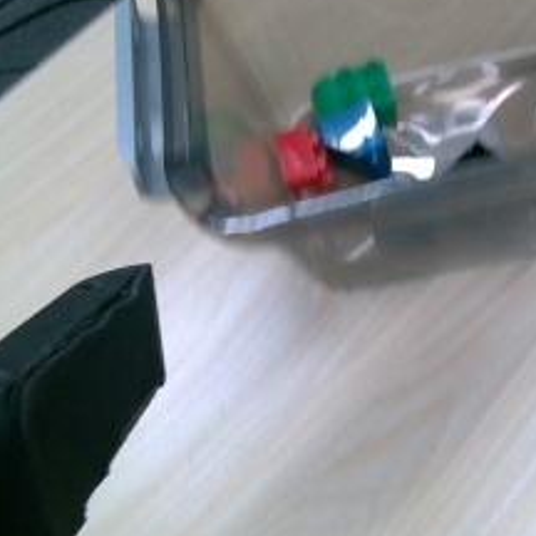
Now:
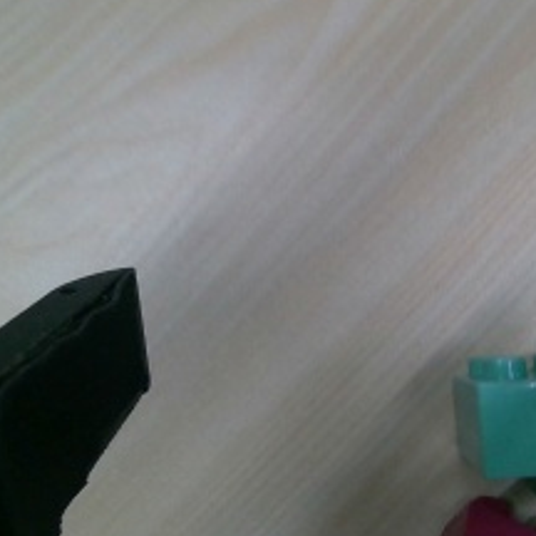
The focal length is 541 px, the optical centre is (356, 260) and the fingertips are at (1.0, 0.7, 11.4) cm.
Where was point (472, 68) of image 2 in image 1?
out of view
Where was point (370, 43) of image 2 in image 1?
[478, 436]
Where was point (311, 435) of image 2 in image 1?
out of view
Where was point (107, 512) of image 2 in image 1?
out of view
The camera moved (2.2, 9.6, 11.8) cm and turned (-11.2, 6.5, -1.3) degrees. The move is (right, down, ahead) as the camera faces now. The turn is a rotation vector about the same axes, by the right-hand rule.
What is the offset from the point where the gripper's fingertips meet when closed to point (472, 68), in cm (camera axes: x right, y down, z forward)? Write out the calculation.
In image 1: out of view, so can't triangulate
Depth ≈ 15.4 cm
Right of the camera = (x - centre x) · depth / focal length = (472 - 356) · 15.4 / 541 = 3.3 cm
Down from the camera = (y - centre y) · depth / focal length = (68 - 260) · 15.4 / 541 = -5.5 cm
Offset = (right, down, depth) - fingertips = (3.3, -5.5, 15.4) - (1.0, 0.7, 11.4) = (2.3, -6.2, 4.0) cm
Would the fingertips close on that exact spot? no
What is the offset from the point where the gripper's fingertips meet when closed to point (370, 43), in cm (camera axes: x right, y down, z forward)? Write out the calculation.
In image 1: (478, 436)
Lens distortion: small
With the camera's turn undone = (478, 436) rotated by (11.2, -6.5, 1.3) degrees = (408, 324)
Parallax in y = 324 - 43 = 281 px
Pixels from centre = 324 - 260 = 64 px
Depth = (focal length · move down - pixels from centre · move ahead) / parallax = (541 · 9.6 - 64 · 11.8) / 281 = (5193.6 - 755.2) / 281 = 4438.4 / 281 = 15.8 cm
Right of the camera = (x - centre x) · depth / focal length = (370 - 356) · 15.8 / 541 = 0.4 cm
Down from the camera = (y - centre y) · depth / focal length = (43 - 260) · 15.8 / 541 = -6.3 cm
Offset = (right, down, depth) - fingertips = (0.4, -6.3, 15.8) - (1.0, 0.7, 11.4) = (-0.6, -7.0, 4.4) cm
Would the fingertips close on that exact spot? no
